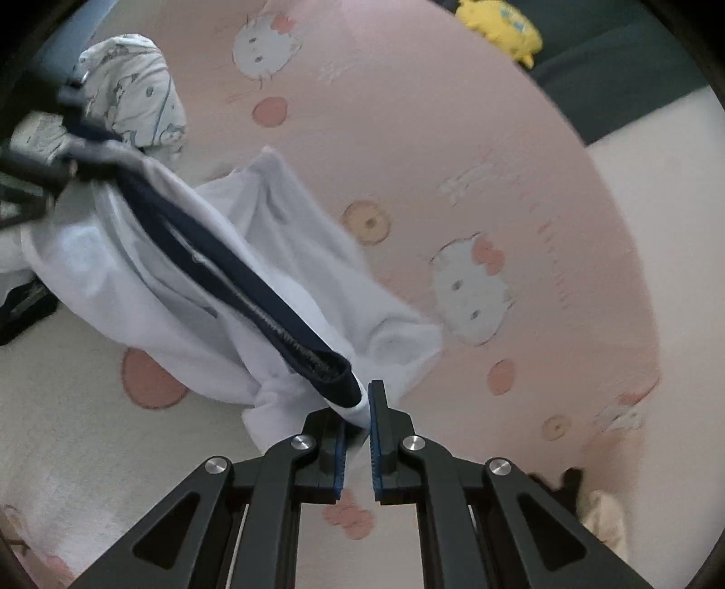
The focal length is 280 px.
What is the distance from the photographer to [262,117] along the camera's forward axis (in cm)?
31.0

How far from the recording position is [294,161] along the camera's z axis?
336mm

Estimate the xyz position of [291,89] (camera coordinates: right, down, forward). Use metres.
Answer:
(-0.103, -0.324, 0.308)

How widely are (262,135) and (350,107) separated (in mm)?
135

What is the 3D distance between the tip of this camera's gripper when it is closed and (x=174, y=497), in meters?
0.096

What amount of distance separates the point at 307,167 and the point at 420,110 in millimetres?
203

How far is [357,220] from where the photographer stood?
37.6 centimetres

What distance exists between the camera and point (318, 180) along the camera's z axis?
35.0 cm

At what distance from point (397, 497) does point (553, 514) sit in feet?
0.153

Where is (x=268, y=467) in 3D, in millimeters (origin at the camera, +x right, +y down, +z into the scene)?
(-27, 45, 68)

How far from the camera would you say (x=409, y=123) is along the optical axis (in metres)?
0.354

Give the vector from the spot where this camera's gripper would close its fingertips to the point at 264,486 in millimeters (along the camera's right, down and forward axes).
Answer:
(-26, 10, -70)

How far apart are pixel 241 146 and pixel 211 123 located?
66 millimetres

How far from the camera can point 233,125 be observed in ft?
0.970

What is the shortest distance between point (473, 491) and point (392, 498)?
0.080 feet

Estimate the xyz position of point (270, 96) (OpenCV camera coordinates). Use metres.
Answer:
(-0.131, -0.312, 0.304)

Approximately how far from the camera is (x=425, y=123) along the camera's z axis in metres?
0.356

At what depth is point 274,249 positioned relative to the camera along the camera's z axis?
0.270 metres

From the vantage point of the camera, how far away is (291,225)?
283 millimetres

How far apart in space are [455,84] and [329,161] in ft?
0.849
